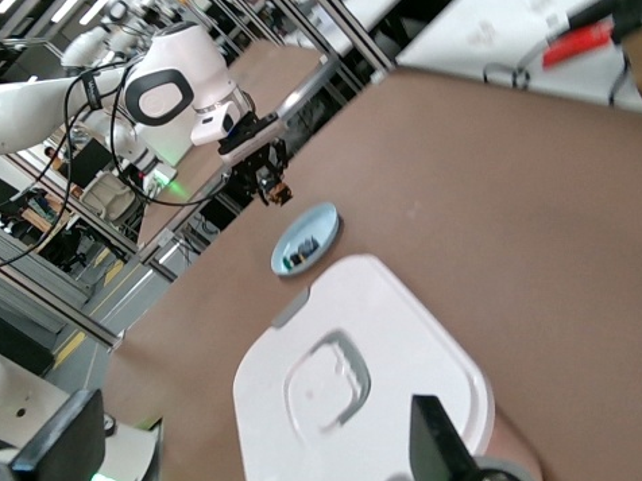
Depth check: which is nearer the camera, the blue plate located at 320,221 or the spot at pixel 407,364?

The spot at pixel 407,364

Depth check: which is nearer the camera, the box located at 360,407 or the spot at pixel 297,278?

The box located at 360,407

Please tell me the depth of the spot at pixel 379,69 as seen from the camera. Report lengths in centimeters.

147.8 cm

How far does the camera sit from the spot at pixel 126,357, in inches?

56.5 in

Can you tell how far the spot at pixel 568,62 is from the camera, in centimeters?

87.4 cm

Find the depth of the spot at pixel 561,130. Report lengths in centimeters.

77.4 cm

